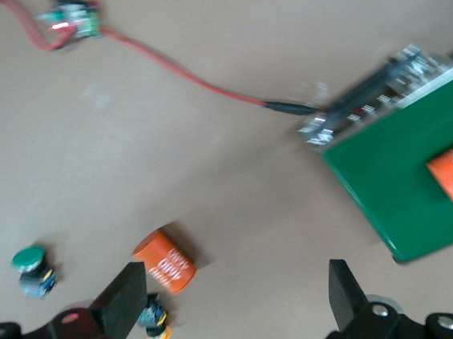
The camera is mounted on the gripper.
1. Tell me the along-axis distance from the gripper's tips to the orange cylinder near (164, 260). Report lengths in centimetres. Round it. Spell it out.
Twenty-three centimetres.
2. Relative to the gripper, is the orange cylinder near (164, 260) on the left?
Yes.
